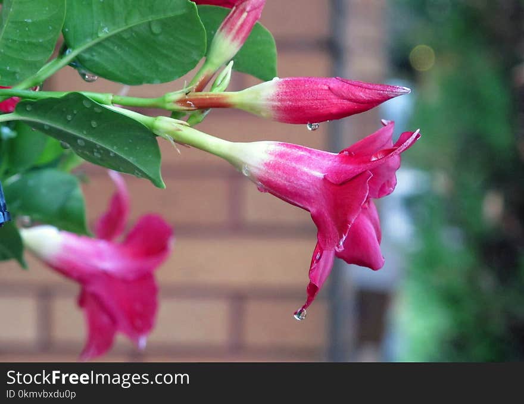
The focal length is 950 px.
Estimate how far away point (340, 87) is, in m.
0.233
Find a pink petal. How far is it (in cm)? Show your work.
Pixel: (373, 162)
Opposite edges: (328, 180), (419, 137)
Size in pixels = sqrt((419 - 328)**2 + (180 - 137)**2) = 101 px
Physical size ~ 2.5 cm
Depth = focal length * physical size / size in pixels = 950 * 2.5 / 101 = 23.5 cm
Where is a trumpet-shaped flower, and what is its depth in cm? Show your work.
Pixel: (110, 271)
Opposite edges: (110, 173), (139, 346)
Size in pixels = sqrt((139 - 110)**2 + (346 - 173)**2) = 175 px
Physical size ~ 6.4 cm
Depth = focal length * physical size / size in pixels = 950 * 6.4 / 175 = 34.7 cm
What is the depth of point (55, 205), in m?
0.332
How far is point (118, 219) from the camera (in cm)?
37.9
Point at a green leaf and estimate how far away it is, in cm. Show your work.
Pixel: (97, 133)
Opposite edges: (21, 101), (159, 163)
Size in pixels = sqrt((159 - 21)**2 + (163 - 101)**2) = 151 px
Physical size ~ 3.7 cm
Depth = focal length * physical size / size in pixels = 950 * 3.7 / 151 = 23.3 cm
